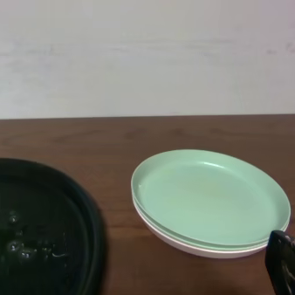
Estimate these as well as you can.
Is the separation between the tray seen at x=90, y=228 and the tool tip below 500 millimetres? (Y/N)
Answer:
Y
